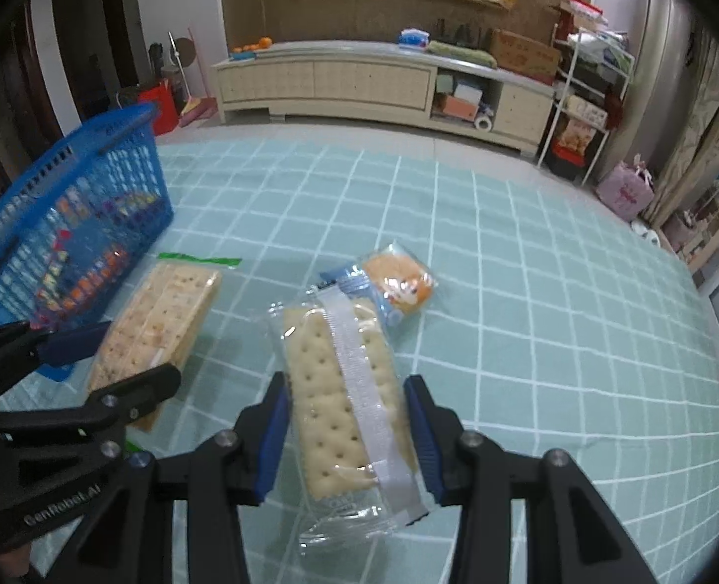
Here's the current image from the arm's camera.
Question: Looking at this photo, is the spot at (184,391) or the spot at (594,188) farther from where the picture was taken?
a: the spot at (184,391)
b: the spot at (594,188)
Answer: b: the spot at (594,188)

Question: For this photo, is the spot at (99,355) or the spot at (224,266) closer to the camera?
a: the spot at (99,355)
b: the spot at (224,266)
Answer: a: the spot at (99,355)

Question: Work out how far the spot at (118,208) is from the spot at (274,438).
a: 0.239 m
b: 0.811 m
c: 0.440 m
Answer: a: 0.239 m

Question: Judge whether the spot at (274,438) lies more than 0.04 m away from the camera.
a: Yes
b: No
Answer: a: Yes

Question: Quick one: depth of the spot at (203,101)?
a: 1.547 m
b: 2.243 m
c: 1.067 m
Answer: a: 1.547 m

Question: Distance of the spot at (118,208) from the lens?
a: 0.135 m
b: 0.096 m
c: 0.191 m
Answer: c: 0.191 m

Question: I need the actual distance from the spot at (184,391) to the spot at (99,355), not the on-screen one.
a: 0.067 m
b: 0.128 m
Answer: a: 0.067 m

